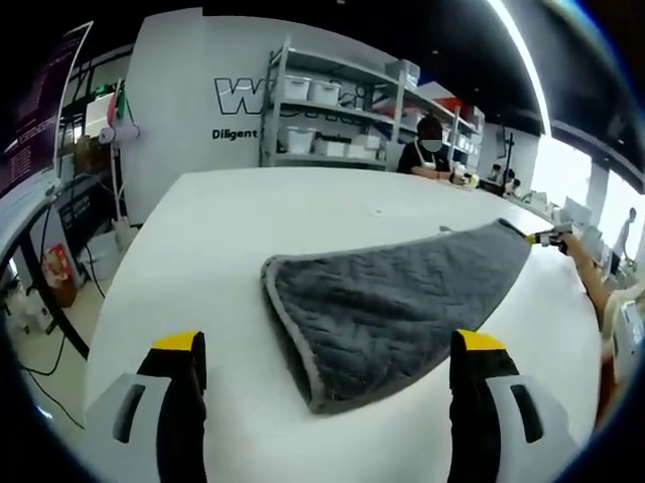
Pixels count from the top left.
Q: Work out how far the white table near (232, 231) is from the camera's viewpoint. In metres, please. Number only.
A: 0.310
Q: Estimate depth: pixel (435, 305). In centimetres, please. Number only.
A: 18.4
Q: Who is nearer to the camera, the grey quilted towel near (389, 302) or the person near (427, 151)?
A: grey quilted towel
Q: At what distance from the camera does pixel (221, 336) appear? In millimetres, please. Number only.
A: 147
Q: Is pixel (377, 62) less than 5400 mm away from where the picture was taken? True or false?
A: True.
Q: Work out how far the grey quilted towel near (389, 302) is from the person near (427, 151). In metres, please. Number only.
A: 1.770
